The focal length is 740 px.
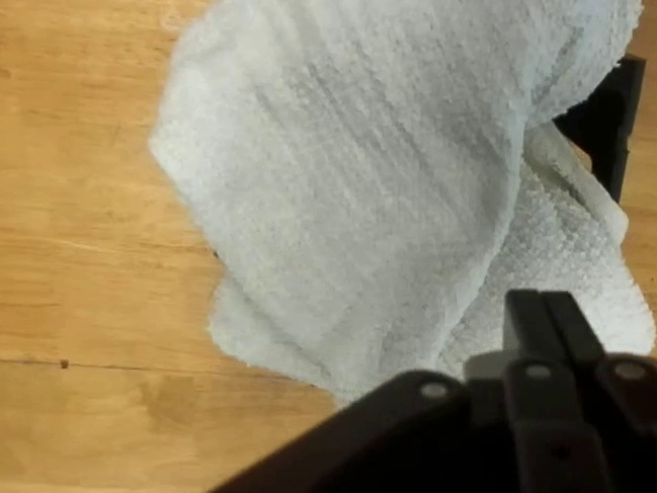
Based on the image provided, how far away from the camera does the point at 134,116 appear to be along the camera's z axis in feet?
1.224

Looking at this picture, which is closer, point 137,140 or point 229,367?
point 137,140

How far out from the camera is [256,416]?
429mm

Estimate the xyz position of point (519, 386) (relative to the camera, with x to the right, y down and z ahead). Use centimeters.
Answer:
(3.2, 2.3, 12.0)

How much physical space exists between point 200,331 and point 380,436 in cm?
31.4

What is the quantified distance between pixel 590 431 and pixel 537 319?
50 mm

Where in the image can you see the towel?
(365, 113)

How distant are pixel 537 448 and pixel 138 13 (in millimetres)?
315

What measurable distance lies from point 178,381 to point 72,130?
0.477 ft

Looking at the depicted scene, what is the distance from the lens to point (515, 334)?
0.147 meters

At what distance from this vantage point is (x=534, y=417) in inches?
4.24

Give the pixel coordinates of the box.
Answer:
[627, 119]

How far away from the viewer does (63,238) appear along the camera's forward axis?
15.62 inches

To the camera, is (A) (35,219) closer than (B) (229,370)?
Yes

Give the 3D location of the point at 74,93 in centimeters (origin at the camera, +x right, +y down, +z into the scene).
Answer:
(-12.0, -7.3, 37.1)

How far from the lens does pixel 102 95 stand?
0.371 m

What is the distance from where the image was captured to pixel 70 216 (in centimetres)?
39.2

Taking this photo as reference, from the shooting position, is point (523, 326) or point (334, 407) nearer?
point (523, 326)

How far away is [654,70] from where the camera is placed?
35.2cm
